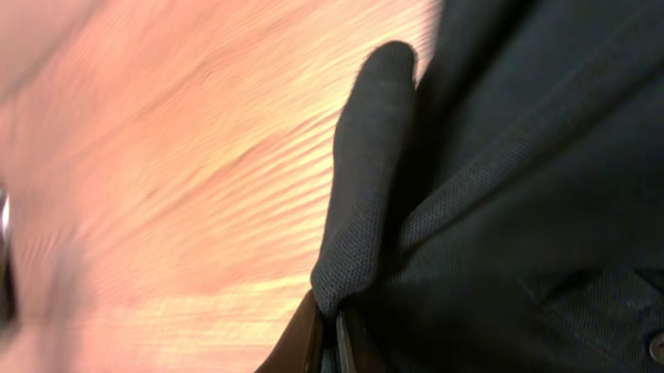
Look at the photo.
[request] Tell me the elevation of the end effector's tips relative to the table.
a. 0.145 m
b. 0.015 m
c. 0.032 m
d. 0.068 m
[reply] a. 0.145 m
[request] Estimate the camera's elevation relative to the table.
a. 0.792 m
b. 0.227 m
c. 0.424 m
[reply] b. 0.227 m
